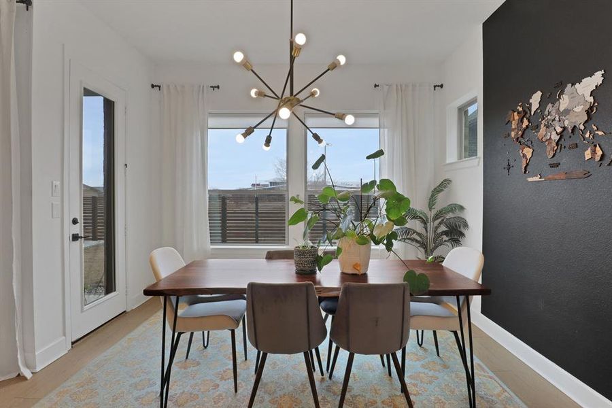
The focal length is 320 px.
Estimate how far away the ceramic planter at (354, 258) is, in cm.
195.8
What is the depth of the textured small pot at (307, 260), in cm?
197.9
